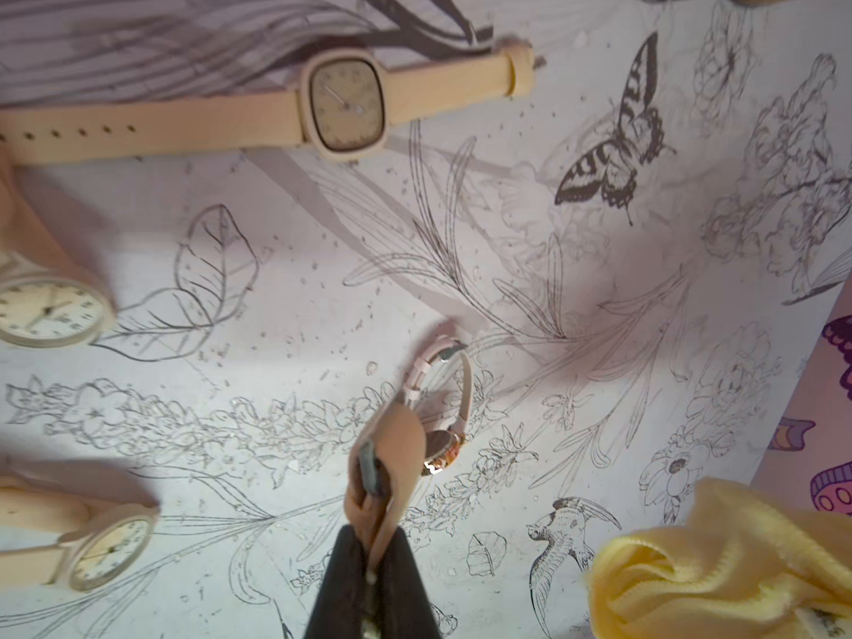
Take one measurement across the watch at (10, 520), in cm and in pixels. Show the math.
True span ≈ 3.5 cm
Opposite edges: (9, 476), (13, 586)
Span in the image = √((13 - 9)² + (586 - 476)²) = 110 px
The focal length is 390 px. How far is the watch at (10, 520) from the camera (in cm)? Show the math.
Depth = focal length · true span / span in the image = 390 · 3.5 / 110 = 12.4 cm
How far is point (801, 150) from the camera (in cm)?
27.8
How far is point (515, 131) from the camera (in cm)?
18.0
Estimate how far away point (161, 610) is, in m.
0.18
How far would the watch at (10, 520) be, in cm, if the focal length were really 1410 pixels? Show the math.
Depth = focal length · true span / span in the image = 1410 · 3.5 / 110 = 44.9 cm
